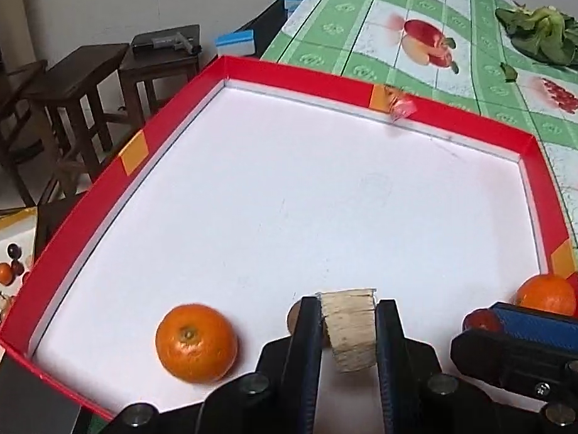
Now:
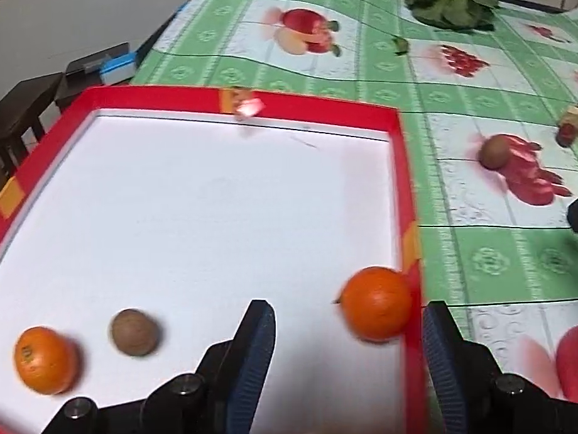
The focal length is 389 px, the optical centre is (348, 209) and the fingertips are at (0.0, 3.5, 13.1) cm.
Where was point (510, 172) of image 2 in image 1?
out of view
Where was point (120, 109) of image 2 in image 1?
[253, 84]
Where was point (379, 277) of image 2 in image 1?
[554, 285]
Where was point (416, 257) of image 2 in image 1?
[574, 271]
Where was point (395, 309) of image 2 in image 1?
[570, 313]
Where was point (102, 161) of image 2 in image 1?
[237, 135]
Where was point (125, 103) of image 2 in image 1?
[259, 79]
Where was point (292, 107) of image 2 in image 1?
[442, 116]
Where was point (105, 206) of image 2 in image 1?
[249, 183]
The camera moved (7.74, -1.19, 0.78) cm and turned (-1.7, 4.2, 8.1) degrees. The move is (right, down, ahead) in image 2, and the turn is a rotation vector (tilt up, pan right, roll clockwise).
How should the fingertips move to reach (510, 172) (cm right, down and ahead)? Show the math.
Same point in image 1: out of view, so can't triangulate
Depth ≈ 27.6 cm
Right of the camera ≈ 12.3 cm
Down from the camera ≈ -2.7 cm
Offset = (right, down, depth) - fingertips = (12.3, -2.7, 27.6) - (0.0, 3.5, 13.1) = (12.3, -6.2, 14.5) cm
Would the fingertips close on that exact spot? no
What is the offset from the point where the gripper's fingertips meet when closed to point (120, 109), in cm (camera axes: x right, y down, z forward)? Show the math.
Same point in image 1: (253, 84)
Lens distortion: too large to triangulate
Depth ≈ 27.2 cm
Right of the camera ≈ -18.7 cm
Down from the camera ≈ -8.2 cm
Offset = (right, down, depth) - fingertips = (-18.7, -8.2, 27.2) - (0.0, 3.5, 13.1) = (-18.7, -11.7, 14.1) cm
Would the fingertips close on that exact spot? no
